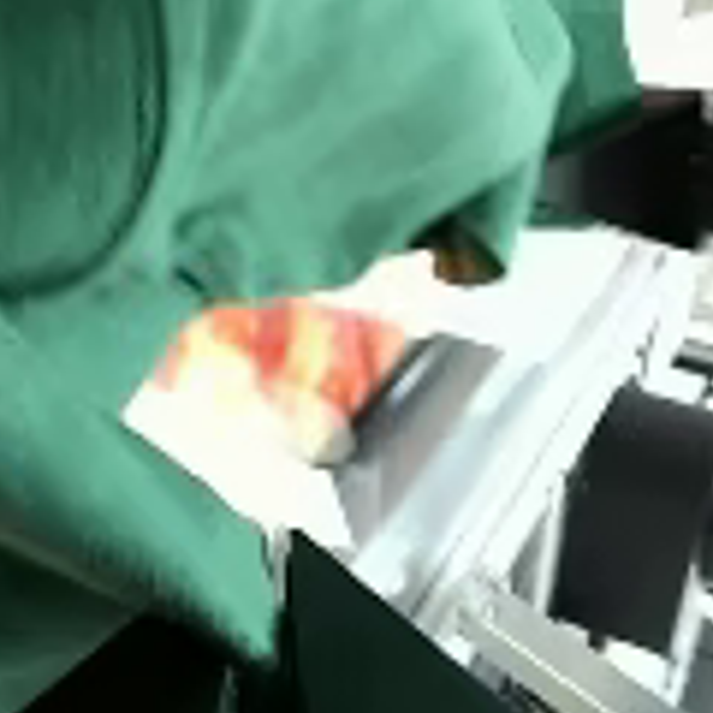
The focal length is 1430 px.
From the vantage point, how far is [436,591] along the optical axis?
2.027ft

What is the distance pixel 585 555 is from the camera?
76.9 cm

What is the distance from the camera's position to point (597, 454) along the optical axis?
0.748m

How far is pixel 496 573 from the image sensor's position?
2.119 ft

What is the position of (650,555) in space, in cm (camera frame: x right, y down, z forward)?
(15.2, 10.3, 75.0)

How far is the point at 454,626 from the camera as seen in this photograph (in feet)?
2.038

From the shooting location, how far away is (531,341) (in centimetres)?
67.3

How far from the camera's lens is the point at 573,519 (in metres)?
0.761

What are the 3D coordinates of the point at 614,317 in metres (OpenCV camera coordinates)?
(0.145, -0.022, 0.818)

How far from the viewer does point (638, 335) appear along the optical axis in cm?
83.0

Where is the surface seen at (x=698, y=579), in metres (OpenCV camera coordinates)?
(0.176, 0.115, 0.750)

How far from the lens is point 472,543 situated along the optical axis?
64.9cm
